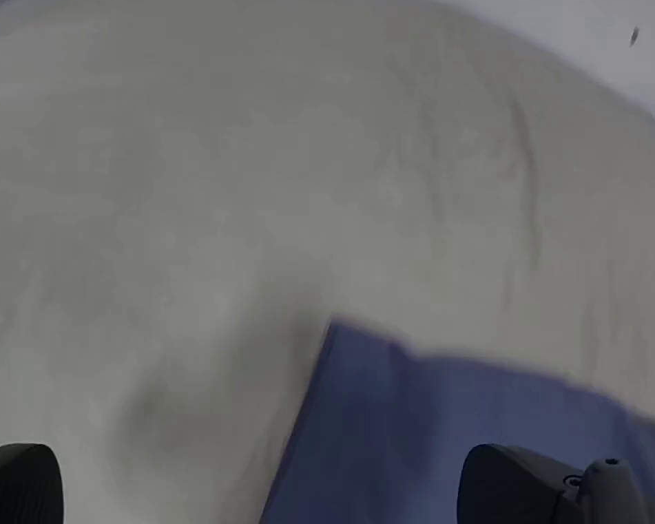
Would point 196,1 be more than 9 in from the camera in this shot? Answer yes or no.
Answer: yes
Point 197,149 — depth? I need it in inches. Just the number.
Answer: 11.8
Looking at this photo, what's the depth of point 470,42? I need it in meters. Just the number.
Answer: 0.643
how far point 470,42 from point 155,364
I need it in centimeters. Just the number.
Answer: 74.6
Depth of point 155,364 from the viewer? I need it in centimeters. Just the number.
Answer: 19.5
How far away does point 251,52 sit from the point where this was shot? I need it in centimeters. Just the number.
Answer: 41.8
